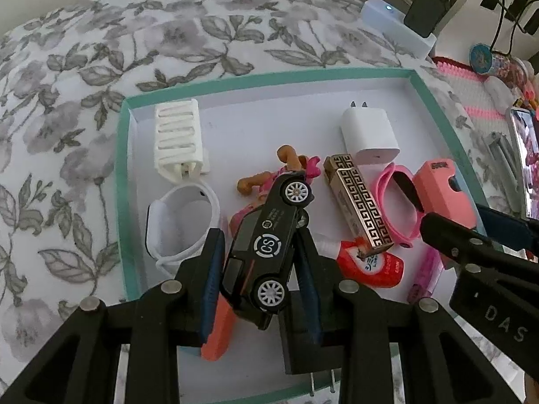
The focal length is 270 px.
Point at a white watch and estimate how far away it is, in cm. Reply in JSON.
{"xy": [178, 222], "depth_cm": 18.6}
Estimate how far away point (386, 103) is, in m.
0.257
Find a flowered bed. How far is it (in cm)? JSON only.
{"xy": [37, 138], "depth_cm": 21.2}
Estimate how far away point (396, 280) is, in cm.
15.9
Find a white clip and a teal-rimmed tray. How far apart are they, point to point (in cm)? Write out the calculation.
White clip: pixel (178, 140), depth ≈ 16.5 cm
Teal-rimmed tray: pixel (440, 125), depth ≈ 22.9 cm
Difference across the image ≈ 24.0 cm
Depth difference = 22.9 - 16.5 = 6.4 cm
Straight-line distance = sqrt(difference across the image^2 + depth difference^2) = sqrt(24.0^2 + 6.4^2) = 24.8 cm
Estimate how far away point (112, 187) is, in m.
0.199
